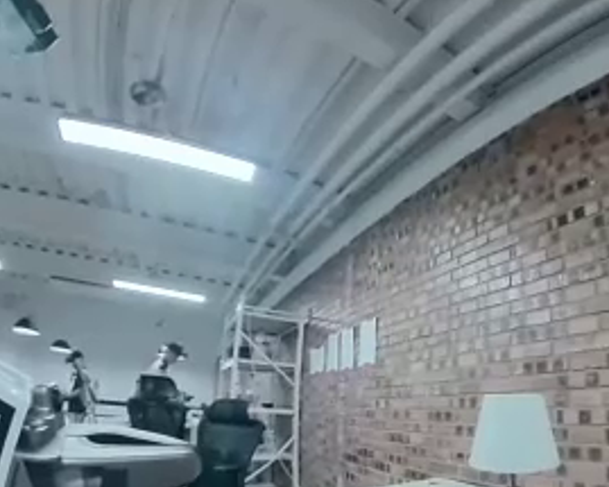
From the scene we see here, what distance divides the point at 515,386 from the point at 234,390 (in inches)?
97.58

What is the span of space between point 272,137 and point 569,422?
2.769 meters

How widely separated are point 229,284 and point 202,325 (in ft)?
2.593

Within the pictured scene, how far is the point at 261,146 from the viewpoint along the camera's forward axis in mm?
3022

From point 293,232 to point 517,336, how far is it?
2.467 meters

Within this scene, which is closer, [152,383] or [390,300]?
[390,300]

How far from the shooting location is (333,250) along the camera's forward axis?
3.198 meters

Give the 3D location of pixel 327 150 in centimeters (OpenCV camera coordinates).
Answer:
(11.9, -56.9, 224.2)

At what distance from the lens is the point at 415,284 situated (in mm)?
1818

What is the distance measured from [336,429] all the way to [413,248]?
4.635 feet

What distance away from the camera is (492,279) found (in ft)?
4.183

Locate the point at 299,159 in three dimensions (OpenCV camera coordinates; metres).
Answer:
(-0.054, -0.694, 3.090)

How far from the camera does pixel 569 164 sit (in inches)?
42.50

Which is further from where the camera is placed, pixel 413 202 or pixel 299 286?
pixel 299 286

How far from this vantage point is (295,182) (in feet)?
11.140

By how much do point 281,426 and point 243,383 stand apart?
583mm

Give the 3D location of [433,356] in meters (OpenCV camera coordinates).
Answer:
(0.583, 0.527, 1.487)

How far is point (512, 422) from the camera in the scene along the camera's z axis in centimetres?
54.2

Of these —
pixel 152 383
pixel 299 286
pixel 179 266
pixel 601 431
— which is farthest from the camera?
pixel 179 266

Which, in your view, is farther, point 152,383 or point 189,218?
point 189,218

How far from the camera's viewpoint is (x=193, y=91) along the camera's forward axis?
2568 millimetres

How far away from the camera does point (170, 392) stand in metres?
2.596

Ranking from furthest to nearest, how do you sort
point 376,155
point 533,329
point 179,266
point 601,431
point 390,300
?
point 179,266 → point 376,155 → point 390,300 → point 533,329 → point 601,431
